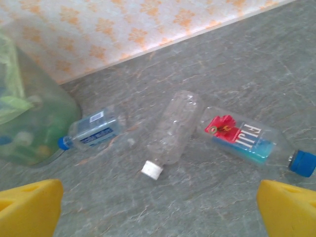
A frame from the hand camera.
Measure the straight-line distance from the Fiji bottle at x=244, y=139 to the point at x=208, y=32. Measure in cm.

35.2 cm

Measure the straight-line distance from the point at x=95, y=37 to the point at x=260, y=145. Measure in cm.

52.8 cm

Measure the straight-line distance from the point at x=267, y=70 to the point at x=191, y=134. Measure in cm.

20.0 cm

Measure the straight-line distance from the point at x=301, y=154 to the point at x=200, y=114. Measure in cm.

15.9 cm

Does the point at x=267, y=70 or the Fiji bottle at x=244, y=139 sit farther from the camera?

The point at x=267, y=70

